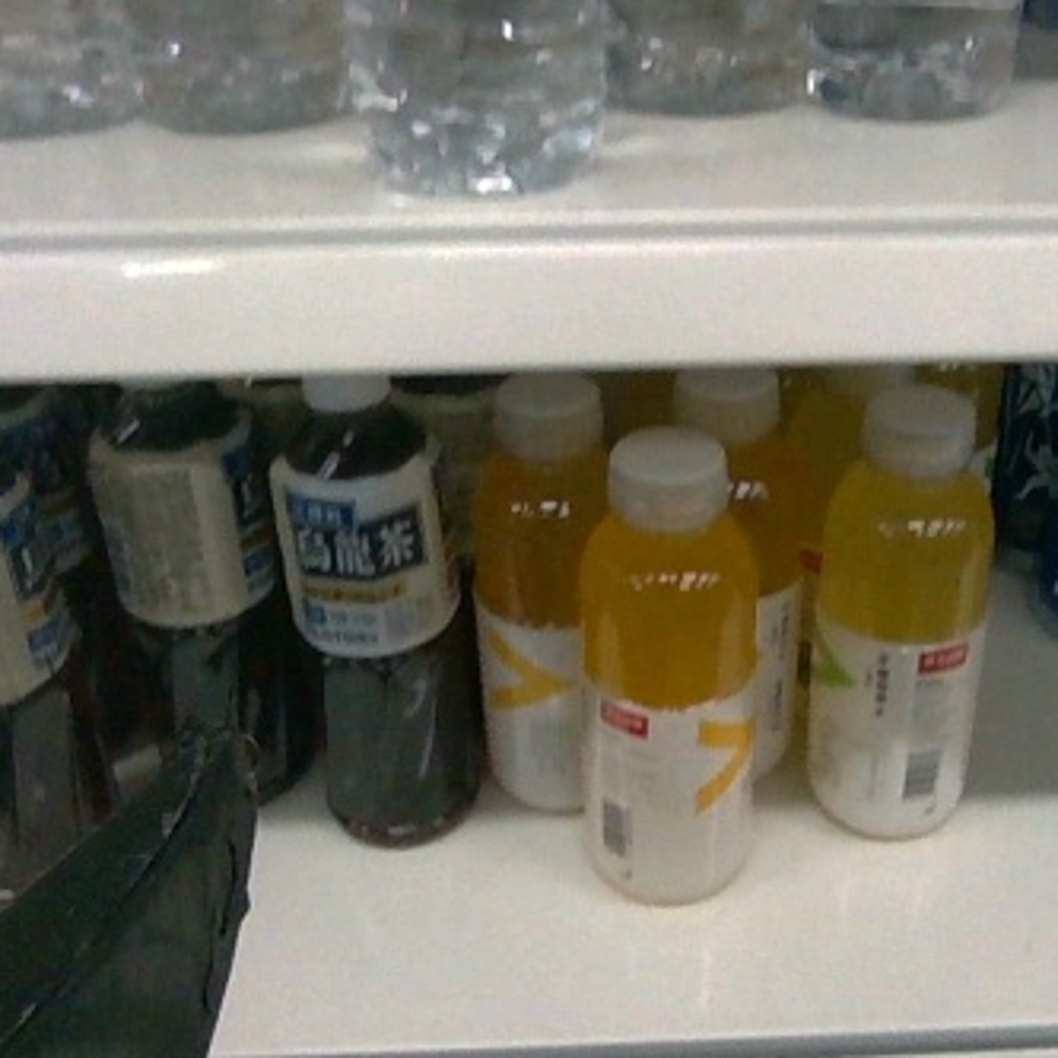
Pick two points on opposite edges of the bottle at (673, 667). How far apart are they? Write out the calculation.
Actual span ≈ 5.9 cm
Endpoints: (586, 667), (754, 667)
Apparent span = 754 - 586 = 168 px
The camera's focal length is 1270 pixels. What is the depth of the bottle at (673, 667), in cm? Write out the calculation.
Depth = focal length × actual span / apparent span = 1270 × 5.9 / 168 = 44.6 cm
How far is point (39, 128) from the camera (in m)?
0.357
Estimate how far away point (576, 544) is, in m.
0.464
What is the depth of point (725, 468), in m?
0.422
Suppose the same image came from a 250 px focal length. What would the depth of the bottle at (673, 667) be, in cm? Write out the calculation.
Depth = focal length × actual span / apparent span = 250 × 5.9 / 168 = 8.8 cm
